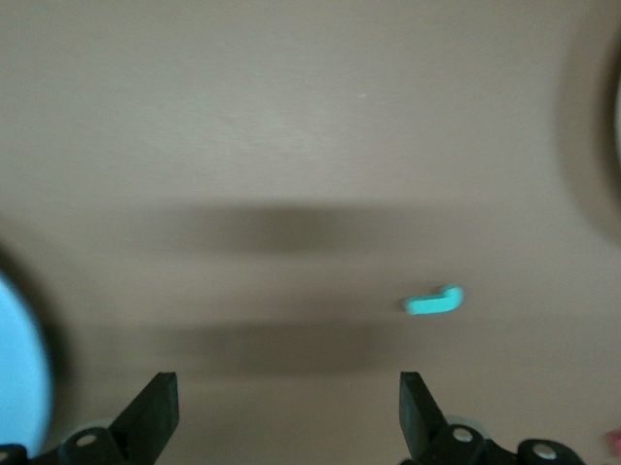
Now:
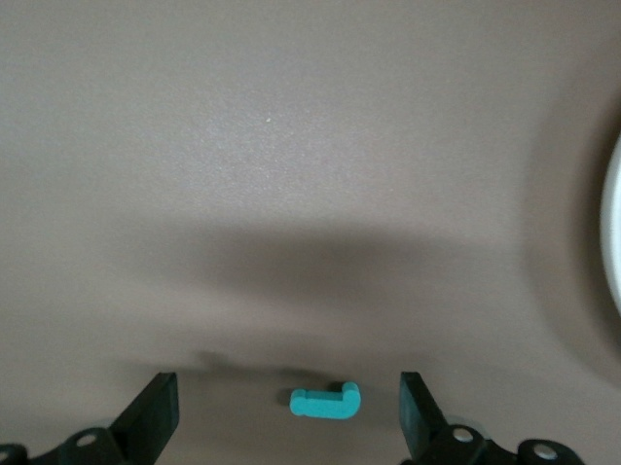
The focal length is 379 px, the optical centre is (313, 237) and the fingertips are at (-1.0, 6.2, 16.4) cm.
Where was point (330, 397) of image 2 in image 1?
[435, 297]
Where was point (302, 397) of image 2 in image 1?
[415, 301]
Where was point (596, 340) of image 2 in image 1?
out of view
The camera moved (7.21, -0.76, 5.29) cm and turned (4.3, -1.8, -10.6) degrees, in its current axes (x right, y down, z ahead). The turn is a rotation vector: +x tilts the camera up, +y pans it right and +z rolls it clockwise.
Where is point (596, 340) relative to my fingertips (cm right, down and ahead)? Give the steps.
In image 1: out of view, so can't triangulate
Depth ≈ 18.5 cm
Right of the camera ≈ 14.0 cm
Down from the camera ≈ 5.1 cm
From the fingertips = (right, down, depth) - fingertips = (14.0, 5.1, 18.5) - (-1.0, 6.2, 16.4) = (15.0, -1.1, 2.1) cm
If I closed now, would that point be between the fingertips? no
